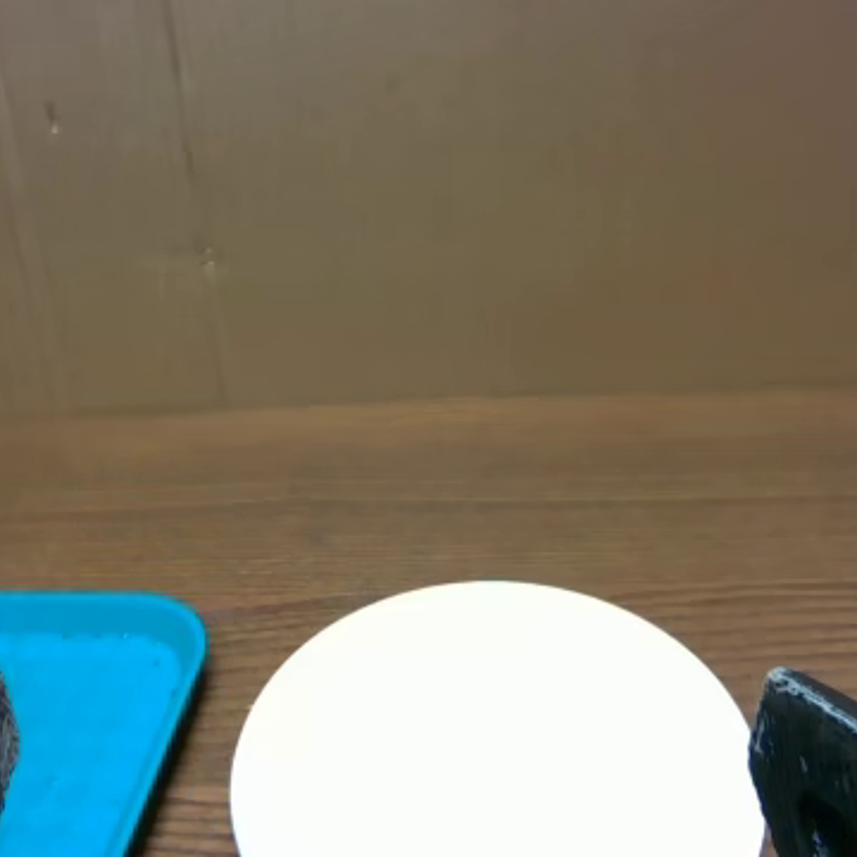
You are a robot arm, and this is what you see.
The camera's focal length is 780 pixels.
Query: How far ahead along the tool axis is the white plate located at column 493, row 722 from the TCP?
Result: 16.2cm or so.
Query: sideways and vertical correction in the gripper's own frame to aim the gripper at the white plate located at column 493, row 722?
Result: Move 4.5cm to the right and 16.7cm down.
